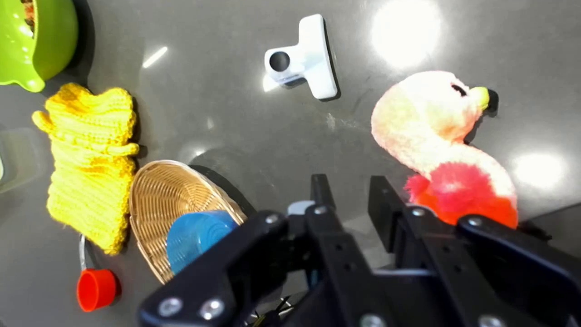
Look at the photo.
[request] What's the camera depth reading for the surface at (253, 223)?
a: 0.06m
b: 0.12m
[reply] b
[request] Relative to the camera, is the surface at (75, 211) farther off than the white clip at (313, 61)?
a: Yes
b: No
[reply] a
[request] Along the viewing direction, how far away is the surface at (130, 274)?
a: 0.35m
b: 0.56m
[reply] b
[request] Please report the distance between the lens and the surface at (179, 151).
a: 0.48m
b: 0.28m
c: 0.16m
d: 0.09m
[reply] a
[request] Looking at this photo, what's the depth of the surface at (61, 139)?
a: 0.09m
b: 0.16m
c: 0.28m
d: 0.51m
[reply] d
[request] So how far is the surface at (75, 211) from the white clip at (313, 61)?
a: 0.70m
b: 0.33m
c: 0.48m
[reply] c
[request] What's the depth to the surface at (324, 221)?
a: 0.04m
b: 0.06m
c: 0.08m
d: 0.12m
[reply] d
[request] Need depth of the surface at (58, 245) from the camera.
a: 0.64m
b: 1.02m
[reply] a
